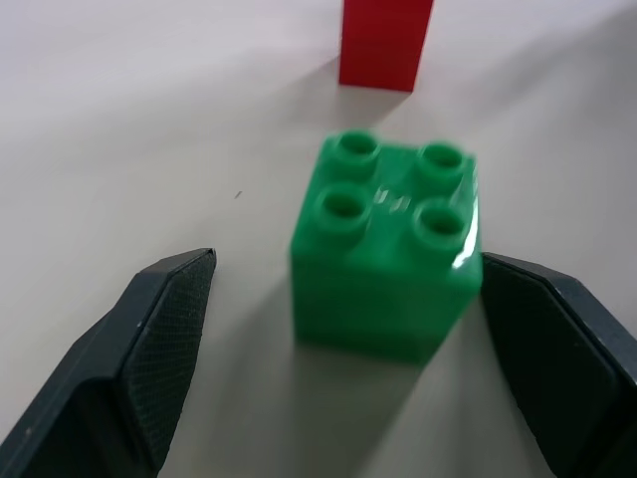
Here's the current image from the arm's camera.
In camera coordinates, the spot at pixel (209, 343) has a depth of 10 cm.
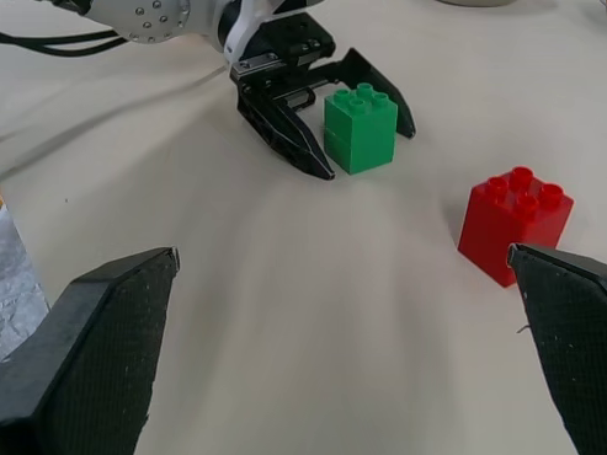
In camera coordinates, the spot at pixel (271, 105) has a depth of 31 cm.
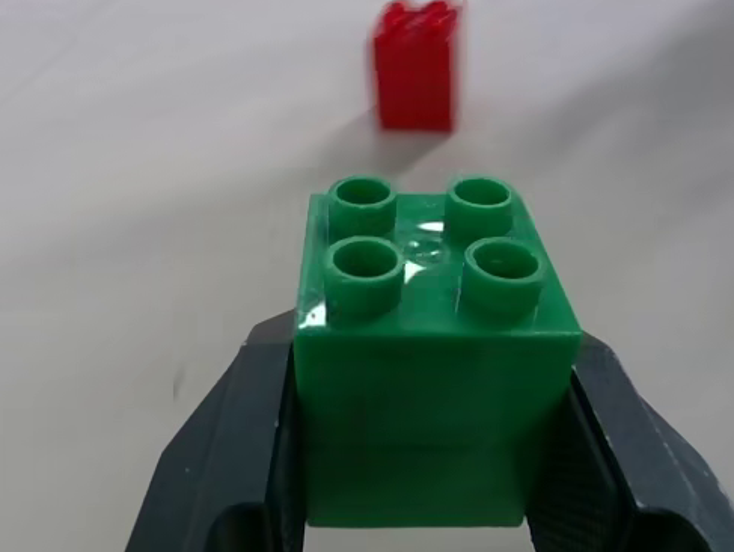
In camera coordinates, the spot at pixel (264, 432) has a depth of 6 cm.
